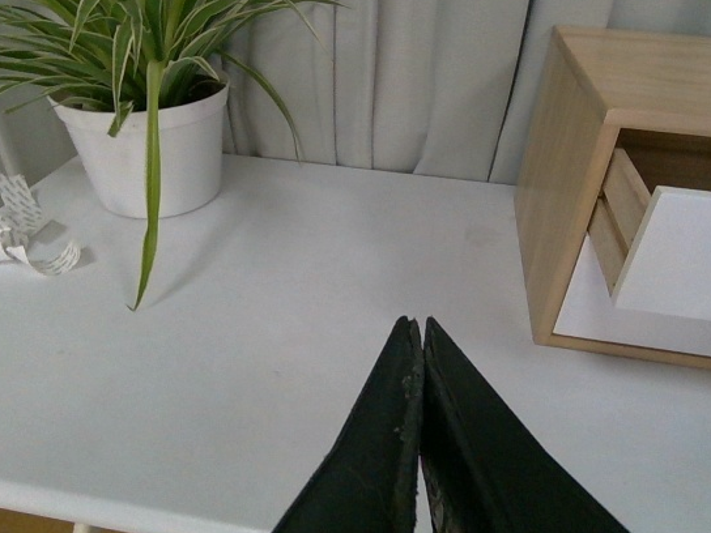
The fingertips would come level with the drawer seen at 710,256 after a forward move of 153 mm.
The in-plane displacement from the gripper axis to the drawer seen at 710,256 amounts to 174 mm to the right and 78 mm down.
